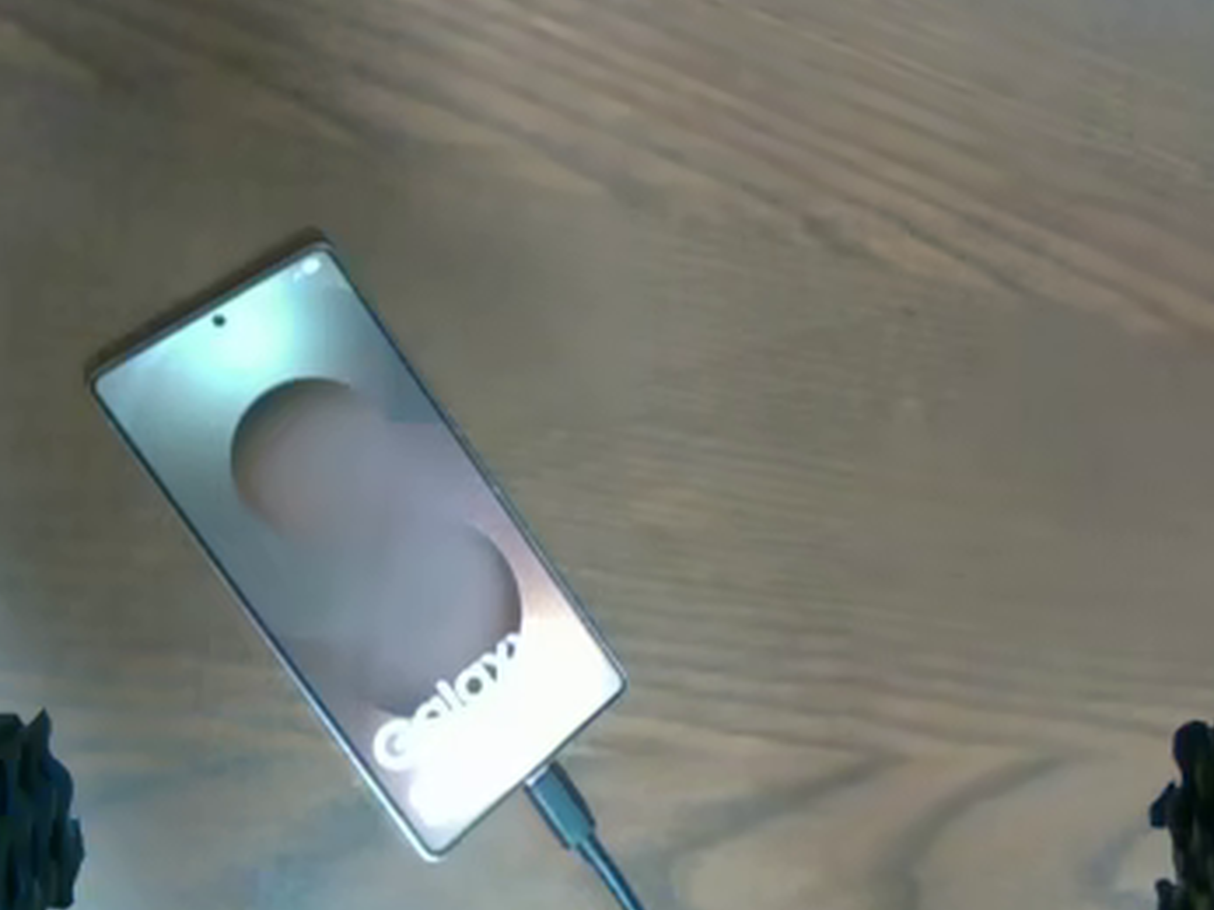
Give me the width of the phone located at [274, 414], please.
3.1 inches
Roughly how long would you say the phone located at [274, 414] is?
6.4 inches
